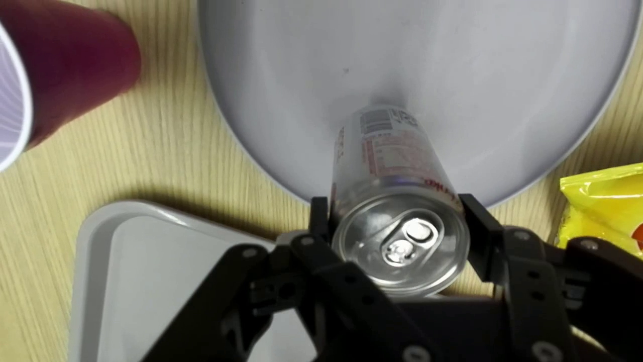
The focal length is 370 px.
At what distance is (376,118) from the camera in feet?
0.624

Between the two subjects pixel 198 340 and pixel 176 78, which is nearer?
pixel 198 340

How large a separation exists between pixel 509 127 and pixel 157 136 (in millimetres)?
252

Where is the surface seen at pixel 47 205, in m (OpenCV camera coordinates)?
(-0.223, 0.019, 0.297)

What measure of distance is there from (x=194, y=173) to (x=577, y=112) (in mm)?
273

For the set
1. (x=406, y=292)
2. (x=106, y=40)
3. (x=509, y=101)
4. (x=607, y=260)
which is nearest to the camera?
(x=607, y=260)

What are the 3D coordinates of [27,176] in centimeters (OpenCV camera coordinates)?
(-23.3, -0.4, 29.1)

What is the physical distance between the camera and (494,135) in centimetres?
25.2

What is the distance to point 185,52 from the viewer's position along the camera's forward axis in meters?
0.253

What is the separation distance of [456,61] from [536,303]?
0.187 m

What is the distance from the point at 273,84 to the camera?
0.819 ft

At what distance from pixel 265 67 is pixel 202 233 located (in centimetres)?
13.2

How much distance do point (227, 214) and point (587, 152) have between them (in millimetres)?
267

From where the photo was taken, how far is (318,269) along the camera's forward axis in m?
0.103

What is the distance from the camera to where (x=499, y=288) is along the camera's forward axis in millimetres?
122

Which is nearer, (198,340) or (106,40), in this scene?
(198,340)

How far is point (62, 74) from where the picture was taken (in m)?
0.166

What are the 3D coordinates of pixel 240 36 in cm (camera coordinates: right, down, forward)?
(-5.4, -9.4, 24.0)

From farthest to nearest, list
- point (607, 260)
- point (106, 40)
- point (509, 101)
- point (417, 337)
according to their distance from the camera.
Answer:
point (509, 101), point (106, 40), point (607, 260), point (417, 337)

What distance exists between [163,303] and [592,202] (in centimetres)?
33.6

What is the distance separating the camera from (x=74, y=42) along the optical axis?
179mm

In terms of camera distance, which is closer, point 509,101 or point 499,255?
point 499,255

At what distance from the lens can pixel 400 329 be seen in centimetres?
7.7
